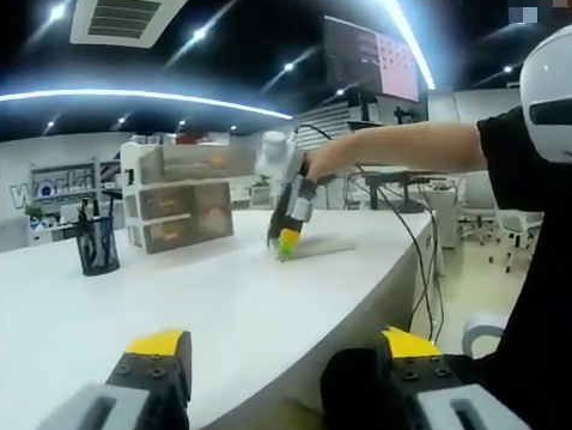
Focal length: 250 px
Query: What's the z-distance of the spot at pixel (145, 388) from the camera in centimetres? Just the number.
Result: 5
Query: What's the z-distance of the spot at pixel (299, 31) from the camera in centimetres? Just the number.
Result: 259
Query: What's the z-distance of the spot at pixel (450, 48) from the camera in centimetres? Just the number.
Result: 256
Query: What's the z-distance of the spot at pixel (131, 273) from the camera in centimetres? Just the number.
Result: 35
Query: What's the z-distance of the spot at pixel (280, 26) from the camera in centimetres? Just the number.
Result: 246
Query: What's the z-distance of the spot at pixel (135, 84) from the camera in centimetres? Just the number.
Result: 301
